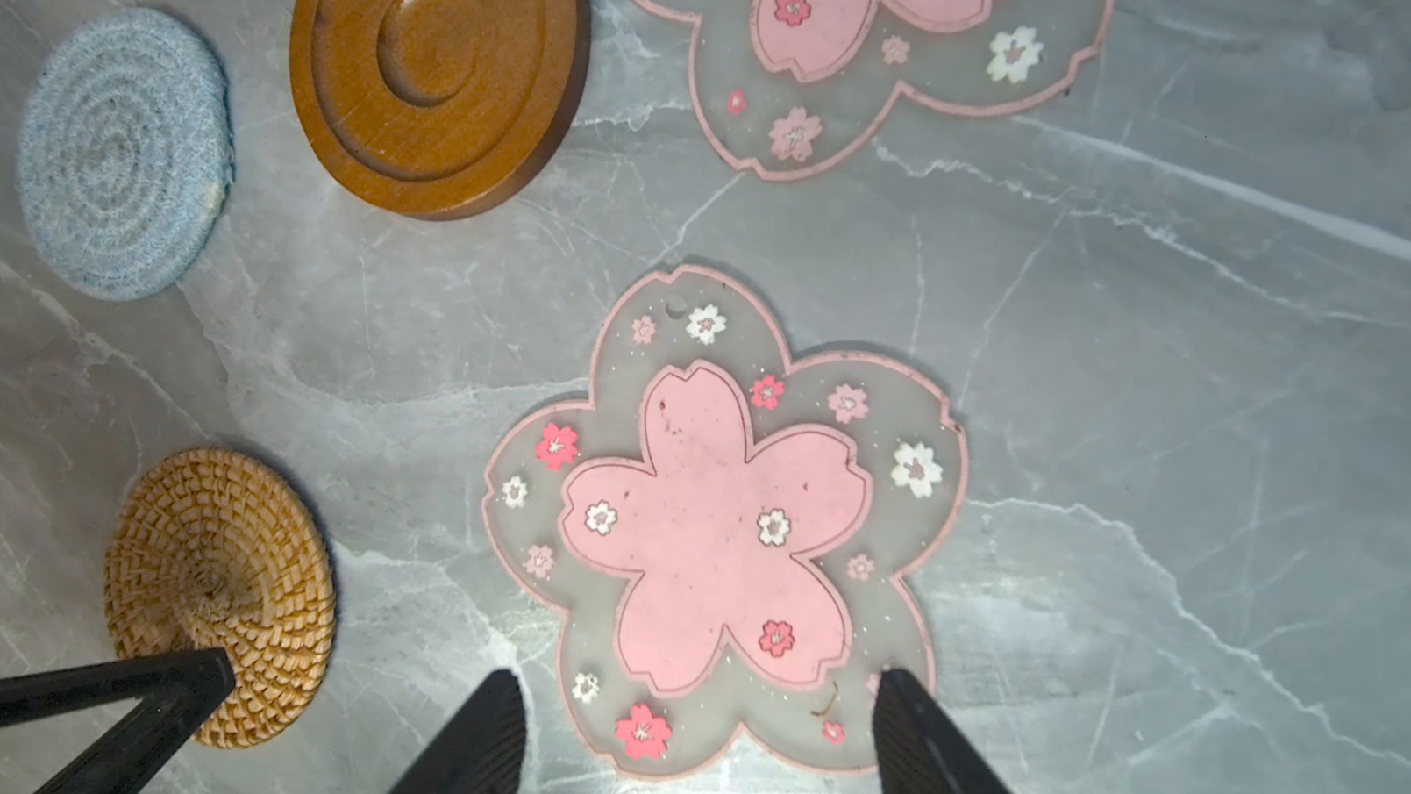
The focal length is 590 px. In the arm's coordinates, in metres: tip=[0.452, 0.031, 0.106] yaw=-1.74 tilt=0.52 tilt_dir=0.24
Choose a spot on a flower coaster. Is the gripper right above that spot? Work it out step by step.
Flower coaster: at (720, 508)
Where the gripper would land: (768, 543)
Offset right in the picture ≈ -0.016 m
Offset up in the picture ≈ 0.009 m
Picture right, in the arm's axes = (cos(yaw), sin(yaw)) = (cos(-1.74), sin(-1.74)) = (-0.168, -0.986)
Picture up, in the arm's axes = (-sin(yaw), cos(yaw)) = (0.986, -0.168)
Move = offset right * picture right + offset up * picture up = -0.016 * (-0.168, -0.986) + 0.009 * (0.986, -0.168) = (0.012, 0.014) m
Target = tip + move = (0.452, 0.031) + (0.012, 0.014) = (0.464, 0.045) m
Length of the move = sqrt(0.012^2 + 0.014^2) = 0.018 m
Lined up (within 0.02 m)? 0.018 < 0.02, so yes
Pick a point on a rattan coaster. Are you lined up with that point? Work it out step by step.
Rattan coaster: at (217, 570)
Where the gripper would land: (768, 543)
Offset right in the picture ≈ -0.211 m
Offset up in the picture ≈ -0.023 m
Picture right, in the arm's axes = (cos(yaw), sin(yaw)) = (cos(-1.74), sin(-1.74)) = (-0.168, -0.986)
Picture up, in the arm's axes = (-sin(yaw), cos(yaw)) = (0.986, -0.168)
Move = offset right * picture right + offset up * picture up = -0.211 * (-0.168, -0.986) + (-0.023) * (0.986, -0.168) = (0.013, 0.212) m
Target = tip + move = (0.452, 0.031) + (0.013, 0.212) = (0.465, 0.243) m
Length of the move = sqrt(0.013^2 + 0.212^2) = 0.212 m
Lined up (within 0.02 m)? 0.212 >= 0.02, so no
